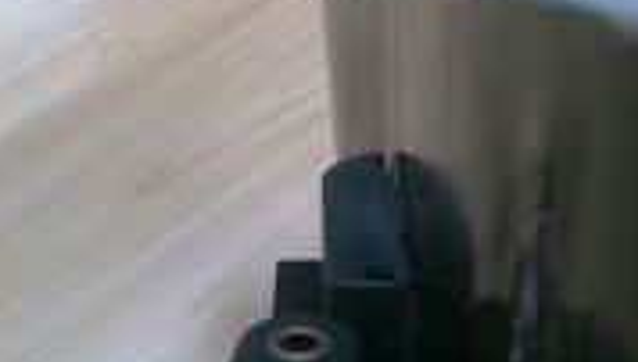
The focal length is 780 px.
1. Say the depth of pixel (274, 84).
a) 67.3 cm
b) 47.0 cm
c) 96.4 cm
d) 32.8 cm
d) 32.8 cm
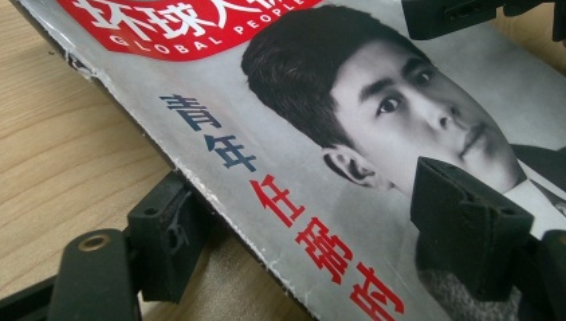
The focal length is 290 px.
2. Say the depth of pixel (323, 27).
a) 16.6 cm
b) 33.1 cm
a) 16.6 cm
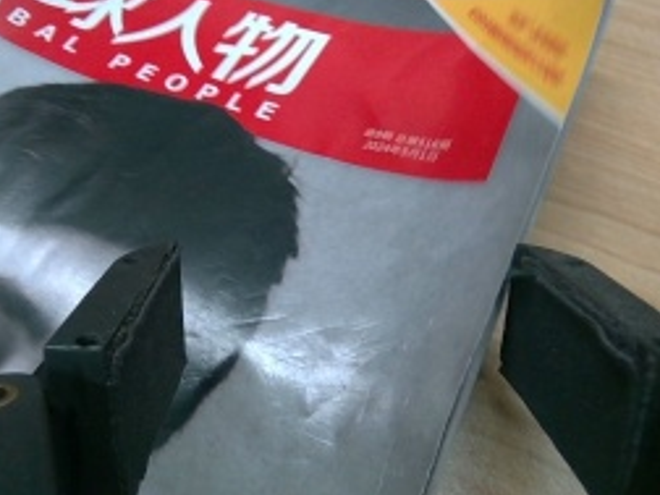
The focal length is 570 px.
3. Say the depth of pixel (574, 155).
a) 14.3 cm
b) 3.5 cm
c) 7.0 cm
a) 14.3 cm
